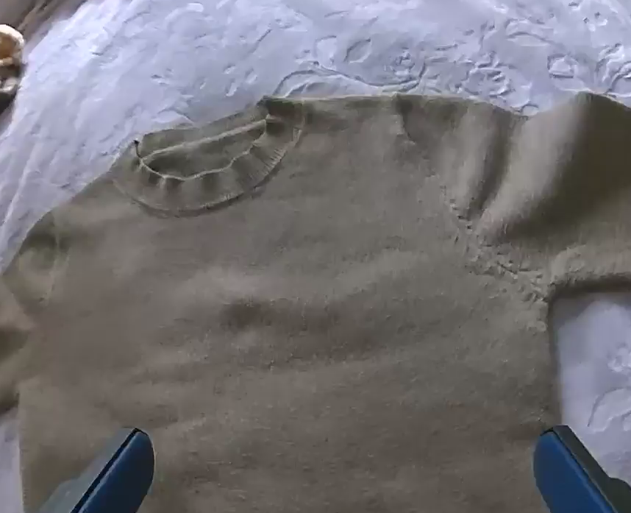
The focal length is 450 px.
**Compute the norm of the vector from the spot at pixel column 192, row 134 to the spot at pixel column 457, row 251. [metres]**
About 0.245 m apart.

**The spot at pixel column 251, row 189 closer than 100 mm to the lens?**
Nope.

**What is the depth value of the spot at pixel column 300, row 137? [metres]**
It's roughly 0.347 m from the lens.

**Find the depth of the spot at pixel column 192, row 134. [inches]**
About 14.9 in from the camera.

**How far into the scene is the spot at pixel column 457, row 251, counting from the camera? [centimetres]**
That's 27.9 cm.

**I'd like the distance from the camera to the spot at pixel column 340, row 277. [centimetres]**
Depth: 29.5 cm.

